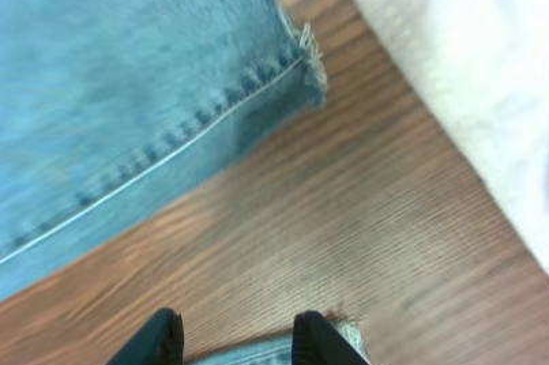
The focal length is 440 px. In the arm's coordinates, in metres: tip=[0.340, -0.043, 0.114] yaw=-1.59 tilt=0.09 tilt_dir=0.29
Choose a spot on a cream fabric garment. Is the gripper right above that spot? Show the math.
Cream fabric garment: at (519, 15)
Going straight down, the gripper lands at: (244, 155)
Offset right in the image ≈ 0.115 m
Offset up in the image ≈ 0.064 m
Image right, in the arm's axes = (cos(yaw), sin(yaw)) = (cos(-1.59), sin(-1.59)) = (-0.019, -1.000)
Image up, in the arm's axes = (-sin(yaw), cos(yaw)) = (1.000, -0.019)
Move = offset right × image right + offset up × image up = 0.115 × (-0.019, -1.000) + 0.064 × (1.000, -0.019) = (0.062, -0.116) m
New position = tip + move = (0.340, -0.043) + (0.062, -0.116) = (0.402, -0.159) m
Length of the move = √(0.062² + (-0.116)²) = 0.132 m
Lined up (within 0.02 m)? 0.132 ≥ 0.02, so no
